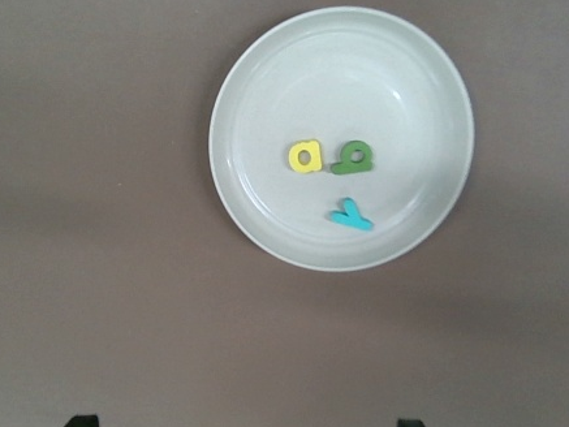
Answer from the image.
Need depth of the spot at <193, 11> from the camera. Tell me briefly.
Its depth is about 375 mm.
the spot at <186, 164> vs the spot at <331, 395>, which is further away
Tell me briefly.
Farther: the spot at <331, 395>
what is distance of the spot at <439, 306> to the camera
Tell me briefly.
444 mm from the camera.
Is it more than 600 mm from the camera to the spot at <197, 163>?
Nope.
